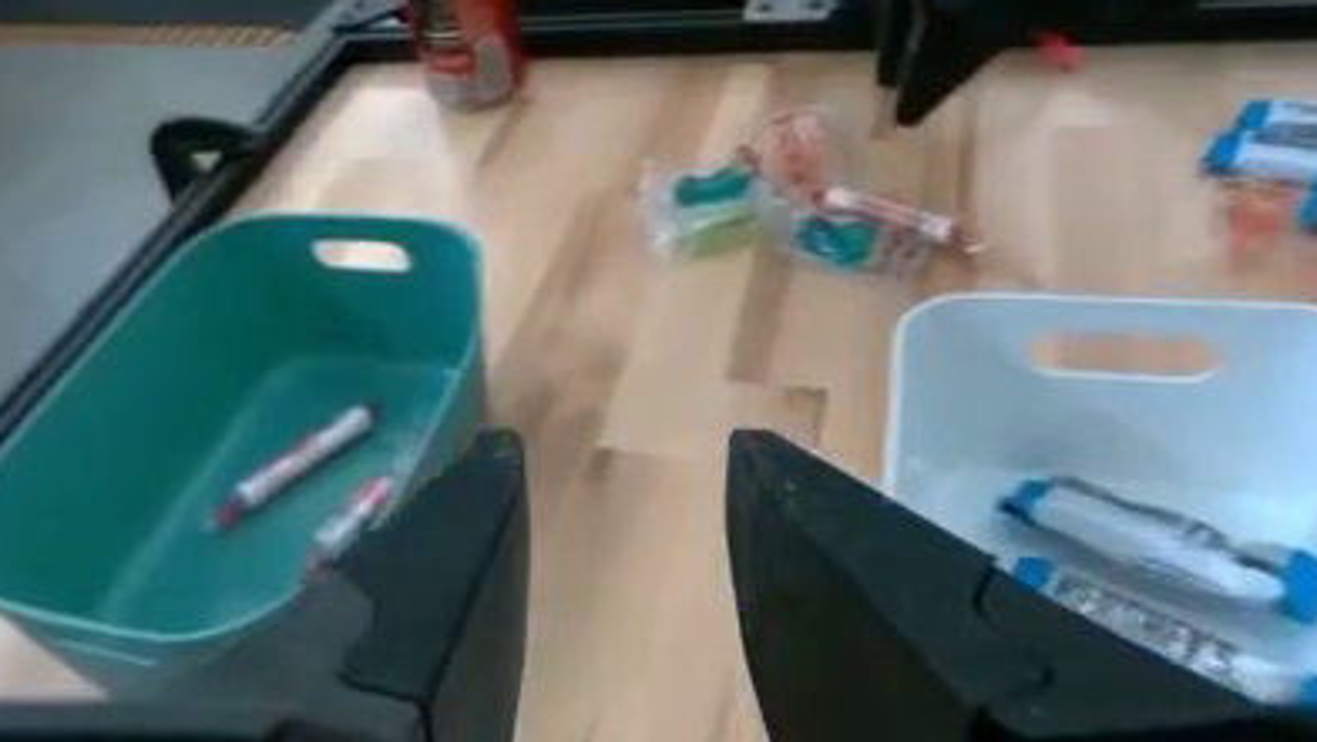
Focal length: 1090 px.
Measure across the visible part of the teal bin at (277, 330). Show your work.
True span: about 21.5 cm
Opposite edges: (34, 637), (445, 226)
Span in the image = sqrt((445 - 34)^2 + (637 - 226)^2) = 581 px
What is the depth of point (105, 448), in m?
0.434
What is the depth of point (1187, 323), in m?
0.335
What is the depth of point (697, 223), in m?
0.535
